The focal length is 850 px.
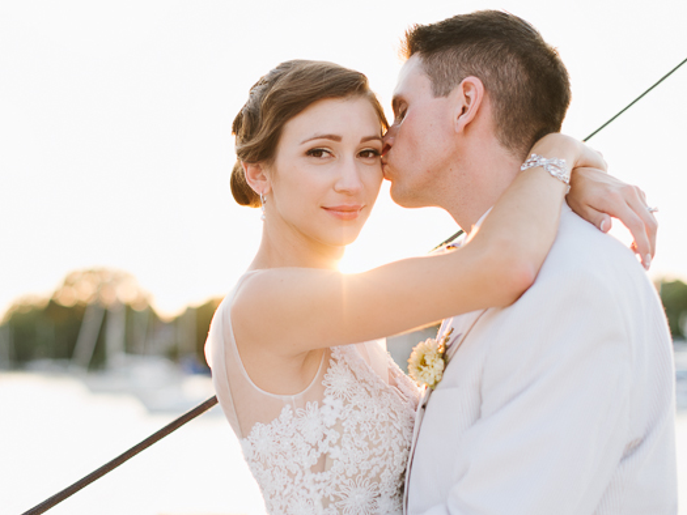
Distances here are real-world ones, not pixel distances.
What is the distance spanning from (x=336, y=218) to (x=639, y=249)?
883mm

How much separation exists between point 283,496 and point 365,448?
273 mm

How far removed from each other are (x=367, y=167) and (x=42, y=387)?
69.7m

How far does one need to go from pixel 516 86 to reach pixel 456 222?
44cm

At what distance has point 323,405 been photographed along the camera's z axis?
2.46 m

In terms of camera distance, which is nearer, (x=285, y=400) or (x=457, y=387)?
(x=457, y=387)

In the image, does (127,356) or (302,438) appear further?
(127,356)

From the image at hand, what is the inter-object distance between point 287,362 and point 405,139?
2.41ft

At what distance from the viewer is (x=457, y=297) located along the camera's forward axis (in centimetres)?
195

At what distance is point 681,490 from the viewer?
19.8m

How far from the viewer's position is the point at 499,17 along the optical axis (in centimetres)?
244

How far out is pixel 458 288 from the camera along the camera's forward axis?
76.2 inches

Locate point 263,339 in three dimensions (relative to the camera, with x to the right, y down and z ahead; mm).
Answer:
(-216, 221, 2297)

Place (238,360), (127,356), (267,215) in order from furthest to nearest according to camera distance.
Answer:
(127,356) > (267,215) > (238,360)

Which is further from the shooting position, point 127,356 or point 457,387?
point 127,356

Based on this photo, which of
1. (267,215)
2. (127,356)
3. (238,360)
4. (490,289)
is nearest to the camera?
(490,289)

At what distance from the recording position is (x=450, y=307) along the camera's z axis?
1.97 m

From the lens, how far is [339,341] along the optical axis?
83.6 inches

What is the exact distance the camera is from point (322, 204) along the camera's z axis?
2613mm

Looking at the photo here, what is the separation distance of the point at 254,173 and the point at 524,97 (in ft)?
2.94

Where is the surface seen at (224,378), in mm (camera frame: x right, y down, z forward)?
(-345, 351, 2455)

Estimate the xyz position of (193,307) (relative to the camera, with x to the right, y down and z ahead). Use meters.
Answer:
(-11.96, 4.00, 67.23)

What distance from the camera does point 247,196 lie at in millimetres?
3027
